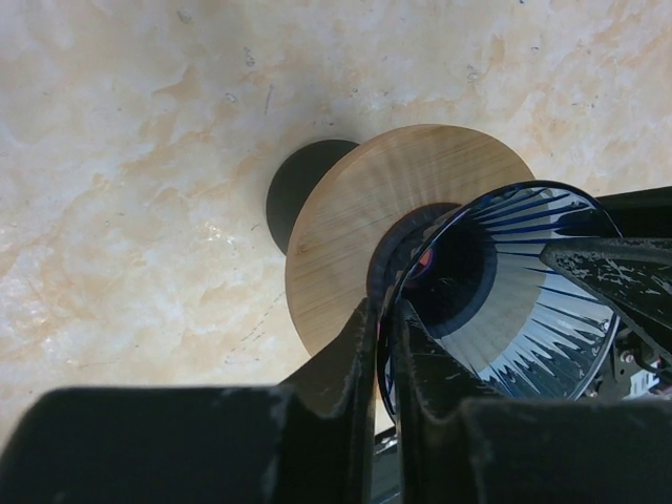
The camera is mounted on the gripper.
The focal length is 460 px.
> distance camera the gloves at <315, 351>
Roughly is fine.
not in frame
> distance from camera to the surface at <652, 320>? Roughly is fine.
0.14 m
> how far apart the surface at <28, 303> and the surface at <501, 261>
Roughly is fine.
0.26 m
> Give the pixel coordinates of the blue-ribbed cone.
<526, 289>
